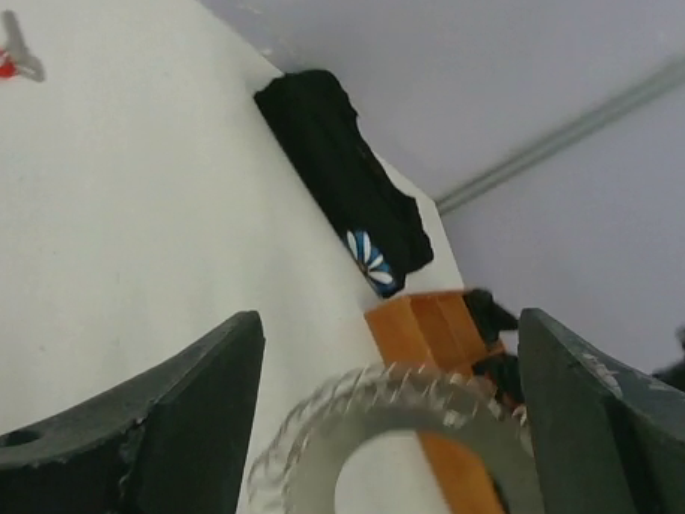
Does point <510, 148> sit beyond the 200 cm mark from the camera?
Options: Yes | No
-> No
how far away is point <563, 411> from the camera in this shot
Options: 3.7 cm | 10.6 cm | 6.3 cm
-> 10.6 cm
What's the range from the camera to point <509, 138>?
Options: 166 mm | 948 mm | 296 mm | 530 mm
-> 948 mm
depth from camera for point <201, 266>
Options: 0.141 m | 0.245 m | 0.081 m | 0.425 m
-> 0.425 m
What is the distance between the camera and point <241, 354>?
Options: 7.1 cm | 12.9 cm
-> 12.9 cm
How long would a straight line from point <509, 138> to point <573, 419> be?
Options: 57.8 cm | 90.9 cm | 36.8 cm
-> 90.9 cm
